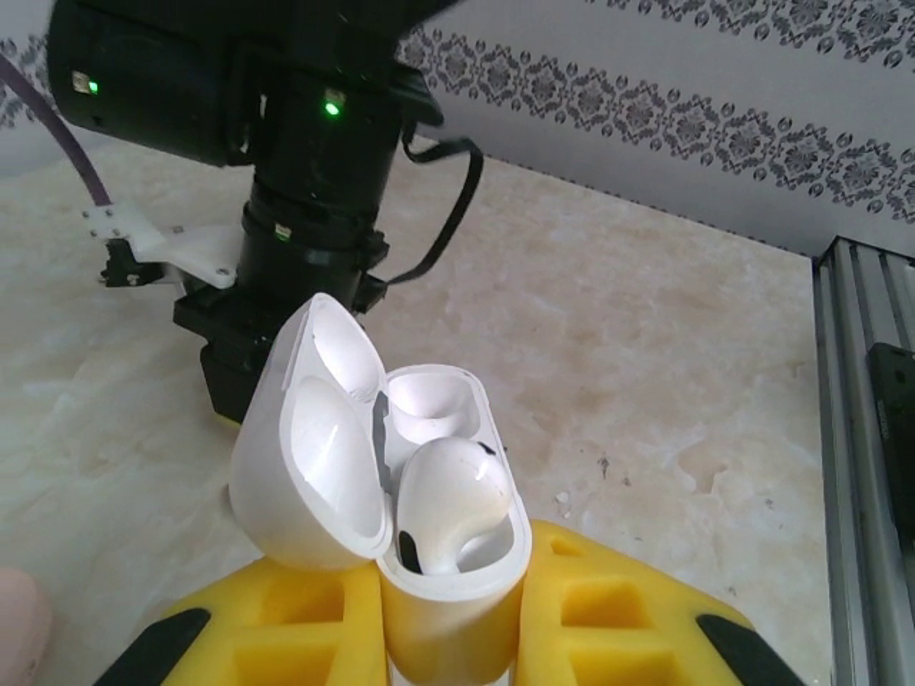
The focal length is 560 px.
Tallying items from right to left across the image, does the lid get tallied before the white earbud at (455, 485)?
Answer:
no
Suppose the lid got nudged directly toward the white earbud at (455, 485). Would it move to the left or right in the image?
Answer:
right
